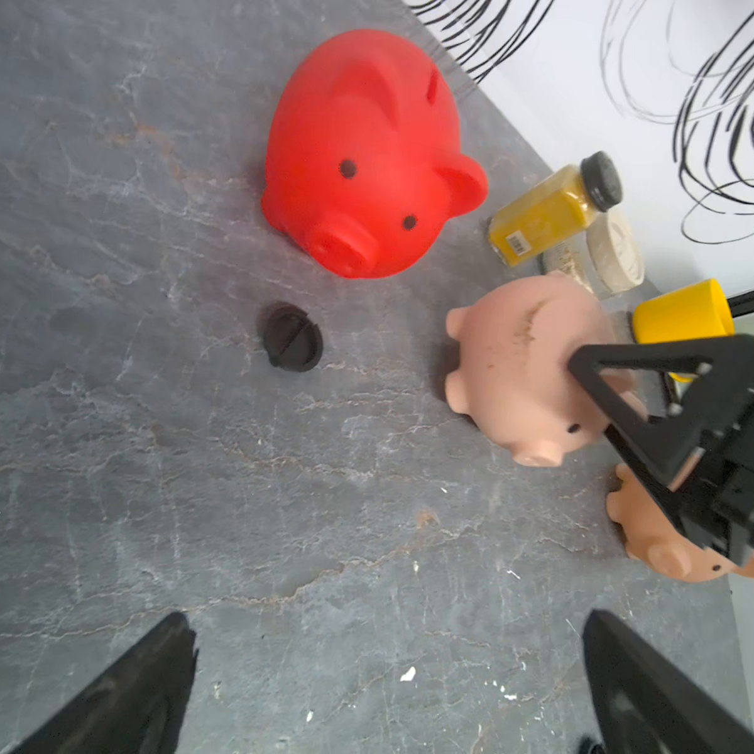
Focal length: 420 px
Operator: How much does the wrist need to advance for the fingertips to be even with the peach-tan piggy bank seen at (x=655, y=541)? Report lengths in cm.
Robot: 22.1cm
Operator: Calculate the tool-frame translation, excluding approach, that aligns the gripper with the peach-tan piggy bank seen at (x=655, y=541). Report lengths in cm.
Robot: Right by 24.8cm, down by 21.1cm
